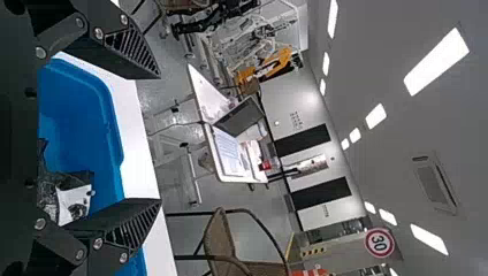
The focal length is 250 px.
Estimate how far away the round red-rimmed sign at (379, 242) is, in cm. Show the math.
Actual size ≈ 48.2 cm
Edges: (379, 228), (379, 258)
Size in the image = 258 − 228 = 30 px
Depth = focal length × actual size ÷ size in the image = 250 × 48.2 ÷ 30 = 401.7 cm
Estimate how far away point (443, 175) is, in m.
3.254
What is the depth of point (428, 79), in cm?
280.1
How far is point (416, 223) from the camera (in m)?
4.752
